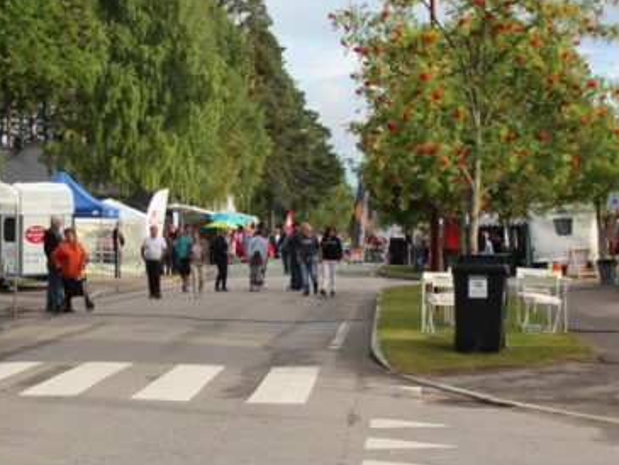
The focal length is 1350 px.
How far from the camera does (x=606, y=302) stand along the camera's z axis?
27.1 meters

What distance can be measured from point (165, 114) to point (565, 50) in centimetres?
3071

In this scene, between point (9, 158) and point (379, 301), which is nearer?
point (379, 301)

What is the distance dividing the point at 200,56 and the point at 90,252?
9.04 m

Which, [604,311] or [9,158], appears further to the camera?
[9,158]

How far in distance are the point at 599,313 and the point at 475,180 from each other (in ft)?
18.1

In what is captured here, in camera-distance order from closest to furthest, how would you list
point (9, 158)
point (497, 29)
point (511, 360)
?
1. point (511, 360)
2. point (497, 29)
3. point (9, 158)

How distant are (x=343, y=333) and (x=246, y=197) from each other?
172ft

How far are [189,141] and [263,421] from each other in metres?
38.6

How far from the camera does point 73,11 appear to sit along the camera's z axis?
97.2 feet

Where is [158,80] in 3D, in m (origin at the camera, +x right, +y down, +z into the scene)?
(-5.44, -5.44, 48.44)

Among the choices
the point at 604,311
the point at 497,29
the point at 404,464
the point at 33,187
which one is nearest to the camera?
the point at 404,464

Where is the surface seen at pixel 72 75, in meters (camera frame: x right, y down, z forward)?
(-4.39, -2.89, 24.82)

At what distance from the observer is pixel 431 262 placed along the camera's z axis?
36.4 m

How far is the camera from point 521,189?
23.5m

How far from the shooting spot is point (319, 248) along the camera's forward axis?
34.0 meters

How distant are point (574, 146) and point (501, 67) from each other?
6.38 feet

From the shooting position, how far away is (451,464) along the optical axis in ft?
31.4

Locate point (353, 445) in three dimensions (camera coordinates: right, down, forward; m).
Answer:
(0.34, 1.65, 10.37)

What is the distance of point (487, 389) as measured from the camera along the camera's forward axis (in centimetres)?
1423

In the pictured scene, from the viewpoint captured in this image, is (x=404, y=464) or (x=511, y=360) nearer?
(x=404, y=464)

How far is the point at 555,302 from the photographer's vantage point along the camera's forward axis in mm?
19191

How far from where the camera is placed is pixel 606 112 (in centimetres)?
2020
